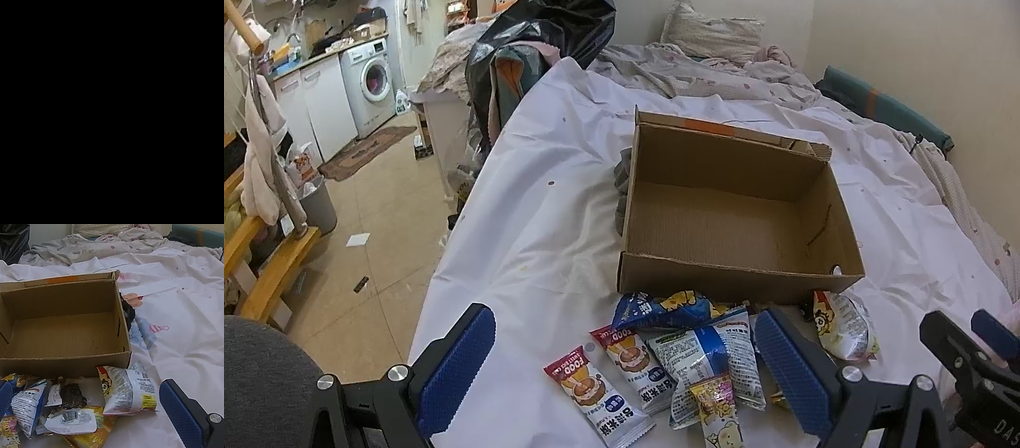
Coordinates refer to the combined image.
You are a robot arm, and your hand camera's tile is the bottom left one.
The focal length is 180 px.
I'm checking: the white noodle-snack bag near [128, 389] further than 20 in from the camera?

no

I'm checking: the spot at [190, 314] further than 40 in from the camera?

no

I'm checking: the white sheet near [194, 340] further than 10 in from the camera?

yes

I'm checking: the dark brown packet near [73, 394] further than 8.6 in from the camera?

yes

